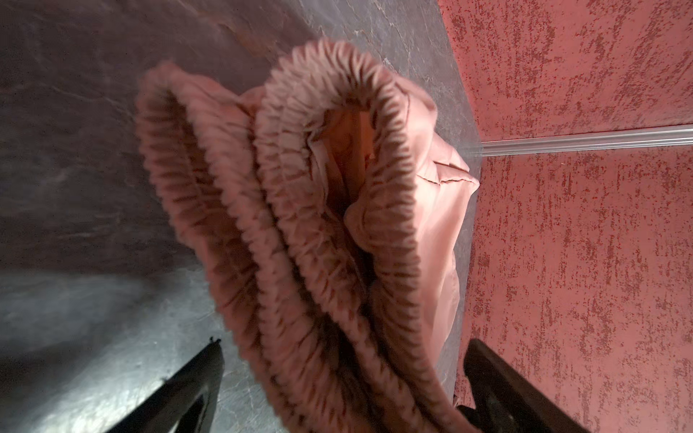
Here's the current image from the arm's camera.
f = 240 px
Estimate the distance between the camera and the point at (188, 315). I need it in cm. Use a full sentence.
The camera is separated from the point at (188, 315) by 11.7 centimetres.

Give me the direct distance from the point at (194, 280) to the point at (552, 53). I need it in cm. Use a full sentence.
The actual distance between the point at (194, 280) and the point at (552, 53) is close to 62.1 centimetres.

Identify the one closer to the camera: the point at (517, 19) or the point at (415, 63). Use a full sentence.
Between the point at (517, 19) and the point at (415, 63), the one more in the foreground is the point at (415, 63).

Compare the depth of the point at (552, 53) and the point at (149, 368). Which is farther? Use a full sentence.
From the camera's viewpoint, the farther of the point at (552, 53) and the point at (149, 368) is the point at (552, 53).

